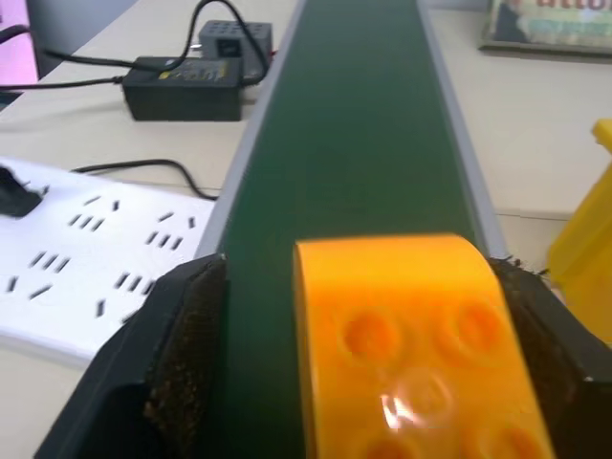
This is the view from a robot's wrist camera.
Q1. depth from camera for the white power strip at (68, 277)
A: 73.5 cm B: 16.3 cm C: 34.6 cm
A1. B: 16.3 cm

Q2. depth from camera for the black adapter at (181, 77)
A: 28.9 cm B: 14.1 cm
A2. A: 28.9 cm

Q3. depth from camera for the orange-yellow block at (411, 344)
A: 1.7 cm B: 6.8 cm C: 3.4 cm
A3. B: 6.8 cm

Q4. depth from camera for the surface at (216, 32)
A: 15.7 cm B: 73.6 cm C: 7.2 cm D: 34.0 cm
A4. D: 34.0 cm

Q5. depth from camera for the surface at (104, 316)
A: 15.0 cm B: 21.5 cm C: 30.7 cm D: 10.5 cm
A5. A: 15.0 cm

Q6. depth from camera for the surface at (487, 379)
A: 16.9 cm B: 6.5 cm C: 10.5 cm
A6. B: 6.5 cm

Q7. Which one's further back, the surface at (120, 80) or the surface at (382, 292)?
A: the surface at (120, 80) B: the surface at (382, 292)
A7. A: the surface at (120, 80)

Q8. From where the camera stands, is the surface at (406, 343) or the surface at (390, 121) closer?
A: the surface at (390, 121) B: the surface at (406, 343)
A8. B: the surface at (406, 343)

